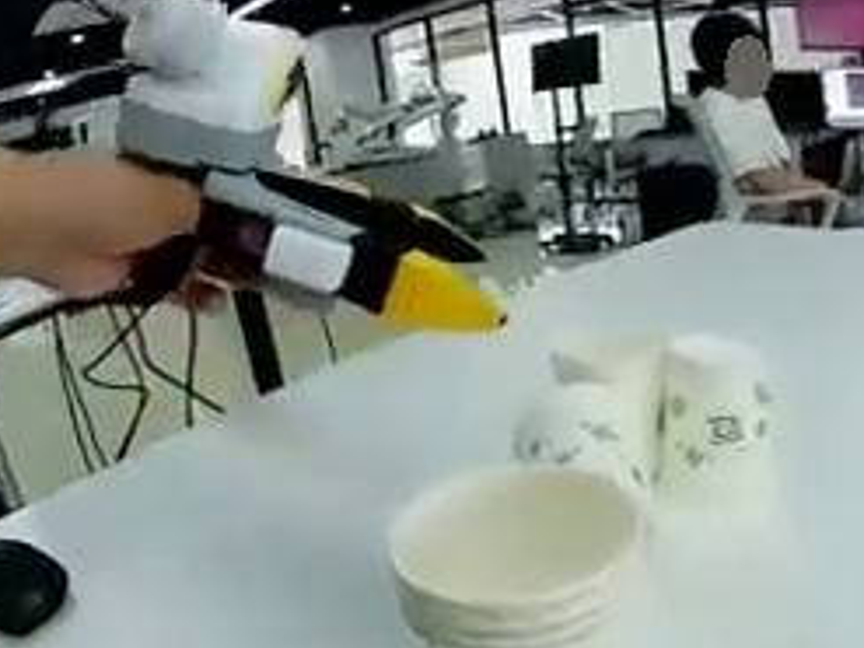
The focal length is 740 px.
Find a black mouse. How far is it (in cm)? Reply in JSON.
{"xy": [8, 590], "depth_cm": 36.0}
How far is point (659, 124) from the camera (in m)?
5.016
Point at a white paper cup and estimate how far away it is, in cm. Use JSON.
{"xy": [575, 425], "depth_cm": 35.6}
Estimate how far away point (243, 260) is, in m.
0.287
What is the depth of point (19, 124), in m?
4.779
